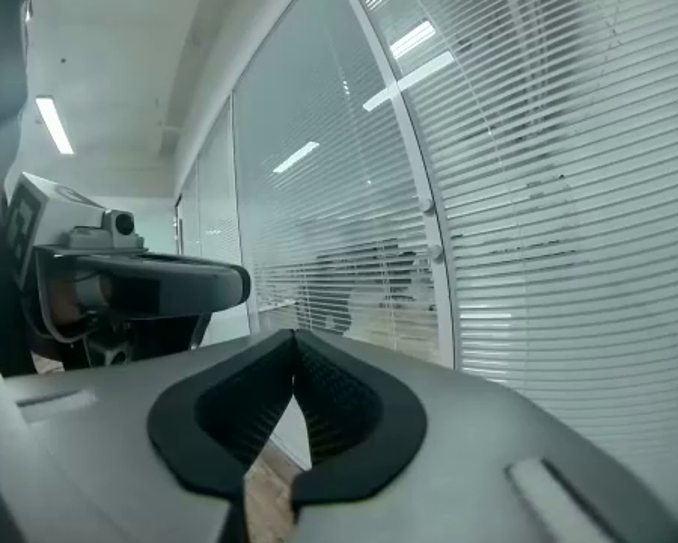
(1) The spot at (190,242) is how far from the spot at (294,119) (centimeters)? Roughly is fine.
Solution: My estimate is 183 centimetres.
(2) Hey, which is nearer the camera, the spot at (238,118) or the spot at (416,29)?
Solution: The spot at (416,29), I think.
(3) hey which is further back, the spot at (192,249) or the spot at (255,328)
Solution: The spot at (192,249) is farther.
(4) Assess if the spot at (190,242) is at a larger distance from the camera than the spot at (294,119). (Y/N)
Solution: Y.
